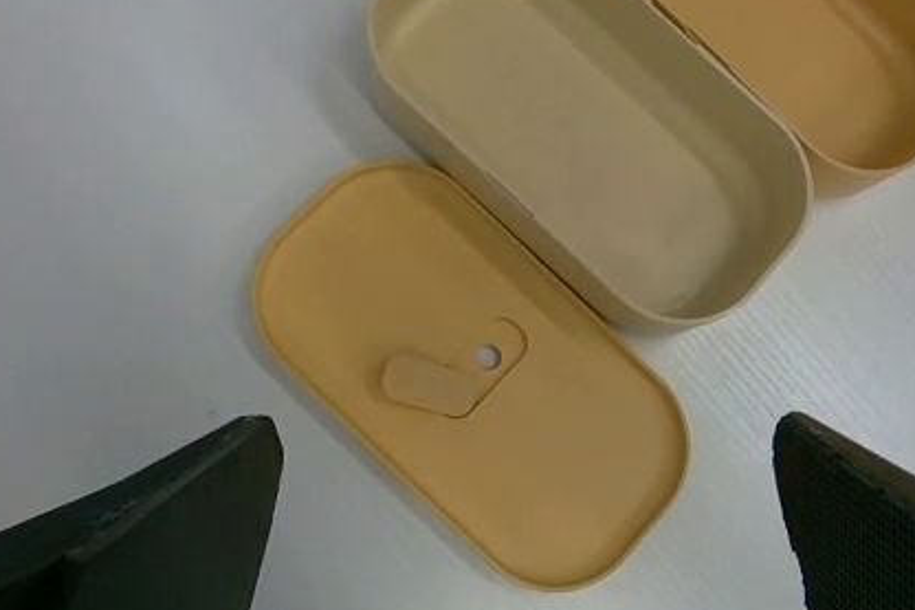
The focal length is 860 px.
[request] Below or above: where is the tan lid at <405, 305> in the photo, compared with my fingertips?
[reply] The tan lid at <405, 305> appears above the fingertips in the photo.
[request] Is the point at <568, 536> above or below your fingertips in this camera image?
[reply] The point at <568, 536> appears below the fingertips in the camera image.
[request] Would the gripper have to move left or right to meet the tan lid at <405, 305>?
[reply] Left, that's it.
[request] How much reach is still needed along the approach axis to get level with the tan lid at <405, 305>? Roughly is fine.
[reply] Approx. 6 inches.
